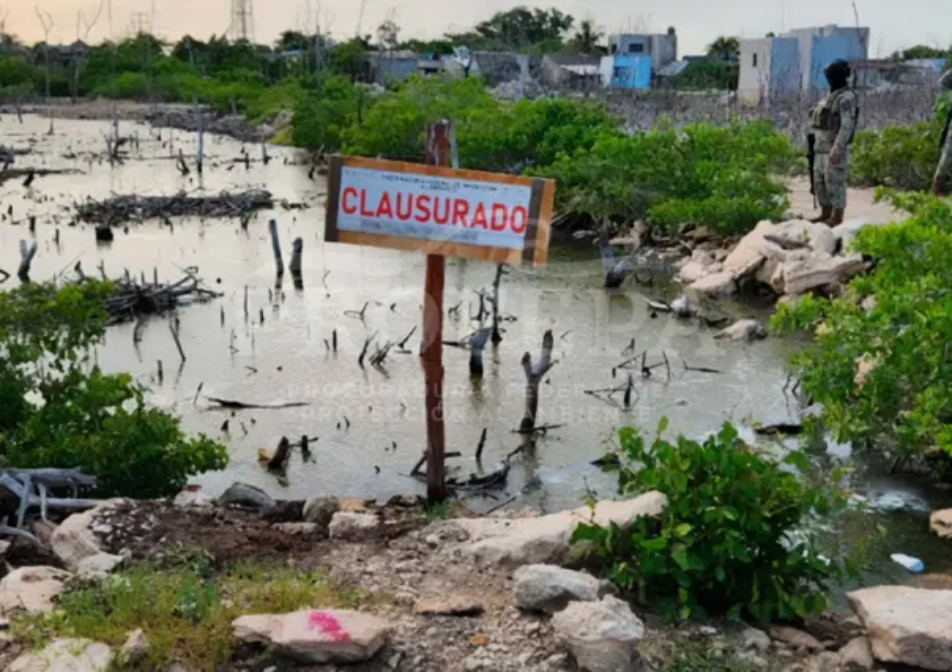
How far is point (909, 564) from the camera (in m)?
5.277
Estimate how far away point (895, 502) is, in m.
6.102
